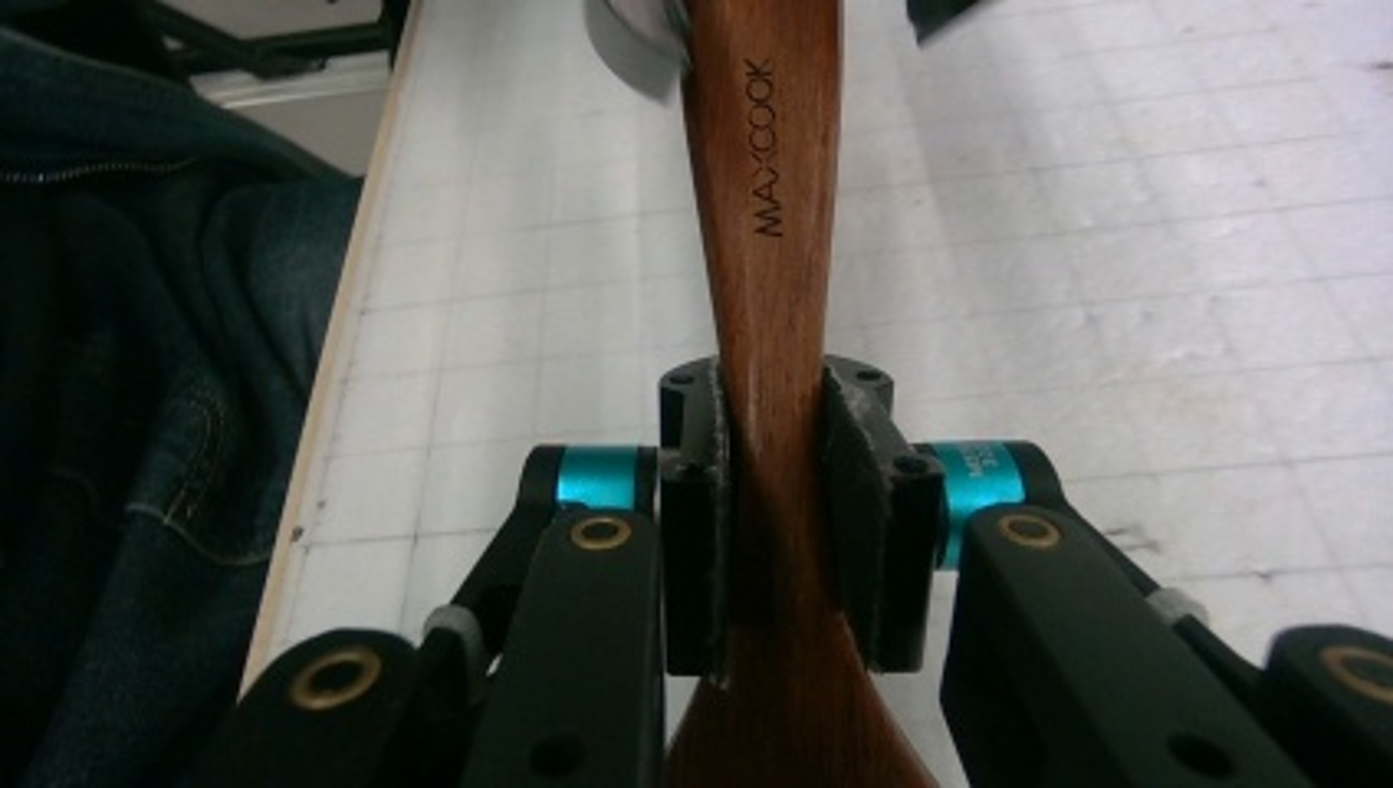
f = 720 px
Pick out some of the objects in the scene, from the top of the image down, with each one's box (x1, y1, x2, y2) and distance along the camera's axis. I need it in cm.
black plastic object: [940, 506, 1311, 788]; 5.8 cm
black plastic object: [460, 509, 664, 788]; 5.6 cm

